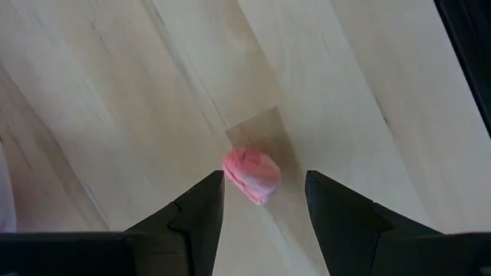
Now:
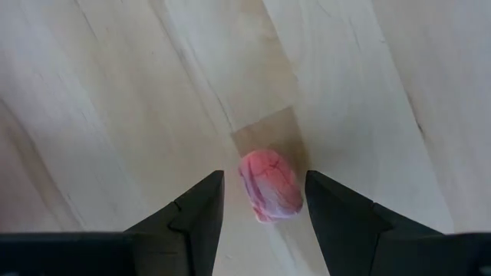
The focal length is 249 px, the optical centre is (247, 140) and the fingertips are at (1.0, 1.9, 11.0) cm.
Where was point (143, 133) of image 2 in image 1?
[150, 132]
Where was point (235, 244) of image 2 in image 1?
[233, 227]
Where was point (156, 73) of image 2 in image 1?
[160, 81]
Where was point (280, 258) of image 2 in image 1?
[273, 239]
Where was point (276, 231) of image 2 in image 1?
[268, 214]
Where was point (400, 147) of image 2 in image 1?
[372, 140]
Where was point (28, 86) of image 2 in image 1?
[51, 94]
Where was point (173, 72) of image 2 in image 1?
[174, 80]
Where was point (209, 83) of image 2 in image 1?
[205, 88]
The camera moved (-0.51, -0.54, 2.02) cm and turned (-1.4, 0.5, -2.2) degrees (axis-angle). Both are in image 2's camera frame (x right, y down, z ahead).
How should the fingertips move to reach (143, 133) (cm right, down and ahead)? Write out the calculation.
Match in image 1: (150, 132)
Lens distortion: small, but there's too little parallax to triangulate reliably
Depth: about 11.4 cm
Right of the camera = (x - centre x) * depth / focal length = (143 - 247) * 11.4 / 249 = -4.8 cm
Down from the camera = (y - centre y) * depth / focal length = (133 - 140) * 11.4 / 249 = -0.3 cm
Offset = (right, down, depth) - fingertips = (-4.8, -0.3, 11.4) - (1.0, 1.9, 11.0) = (-5.8, -2.2, 0.4) cm
Between the fingers? no
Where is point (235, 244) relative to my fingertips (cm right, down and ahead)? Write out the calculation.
Match in image 1: (233, 227)
Lens distortion: small
Without the rotation = (233, 227) rotated by (1.4, -0.5, 2.2) degrees = (228, 220)
Shift in y = 220 - 244 = -24 px
Pixels from centre = 220 - 140 = 80 px
Depth = (focal length * move down - pixels from centre * move ahead) / shift = (249 * (-0.54) - 80 * 2.02) / (-24) = (-134.46 - 161.6) / (-24) = -296.06 / (-24) = 12.3 cm
Right of the camera = (x - centre x) * depth / focal length = (235 - 247) * 12.3 / 249 = -0.6 cm
Down from the camera = (y - centre y) * depth / focal length = (244 - 140) * 12.3 / 249 = 5.1 cm
Offset = (right, down, depth) - fingertips = (-0.6, 5.1, 12.3) - (1.0, 1.9, 11.0) = (-1.6, 3.2, 1.3) cm
Between the fingers? no
